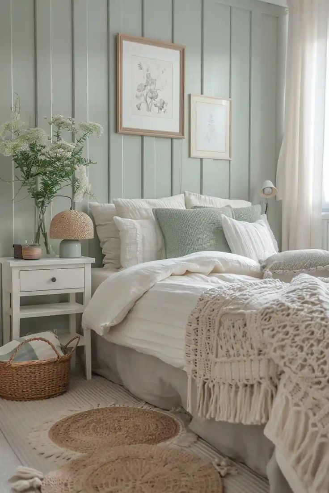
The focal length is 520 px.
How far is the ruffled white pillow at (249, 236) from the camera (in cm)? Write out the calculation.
Endpoints: (225, 238), (274, 238)
True size ≈ 28.7 cm
Size in the image = 274 - 225 = 49 px
Distance = focal length · true size / size in the image = 520 · 28.7 / 49 = 304.6 cm
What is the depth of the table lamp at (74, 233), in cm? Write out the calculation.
Endpoints: (71, 209), (71, 258)
True size ≈ 27.5 cm
Size in the image = 258 - 209 = 49 px
Distance = focal length · true size / size in the image = 520 · 27.5 / 49 = 291.8 cm
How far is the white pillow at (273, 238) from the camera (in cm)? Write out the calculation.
Endpoints: (261, 215), (278, 251)
True size ≈ 27.1 cm
Size in the image = √((278 - 261)² + (251 - 215)²) = 40 px
Distance = focal length · true size / size in the image = 520 · 27.1 / 40 = 352.3 cm
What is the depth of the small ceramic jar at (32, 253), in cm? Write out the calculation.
Endpoints: (21, 252), (41, 252)
True size ≈ 10.9 cm
Size in the image = 41 - 21 = 20 px
Distance = focal length · true size / size in the image = 520 · 10.9 / 20 = 283.4 cm
